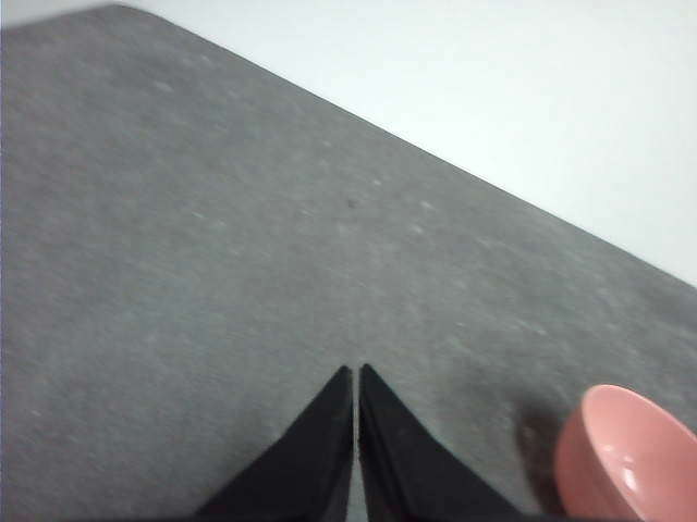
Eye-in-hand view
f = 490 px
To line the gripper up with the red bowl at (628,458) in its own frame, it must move 16.6 cm down.
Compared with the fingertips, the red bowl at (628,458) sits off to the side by 17.9 cm to the right.
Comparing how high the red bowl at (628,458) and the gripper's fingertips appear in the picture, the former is lower.
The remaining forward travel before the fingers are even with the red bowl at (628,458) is 15.7 cm.
